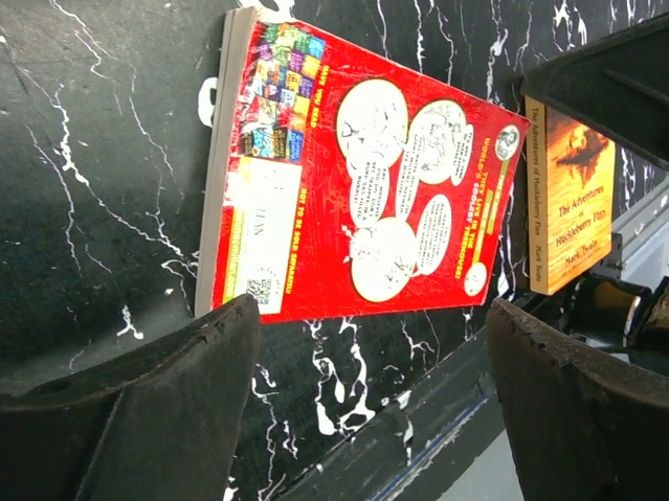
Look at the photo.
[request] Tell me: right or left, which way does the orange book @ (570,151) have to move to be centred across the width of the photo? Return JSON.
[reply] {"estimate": "left"}
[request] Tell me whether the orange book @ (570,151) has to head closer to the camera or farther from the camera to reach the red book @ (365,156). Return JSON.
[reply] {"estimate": "closer"}
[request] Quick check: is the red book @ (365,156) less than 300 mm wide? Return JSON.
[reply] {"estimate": true}
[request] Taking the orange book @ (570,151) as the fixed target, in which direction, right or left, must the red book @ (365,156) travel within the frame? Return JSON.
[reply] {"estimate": "right"}
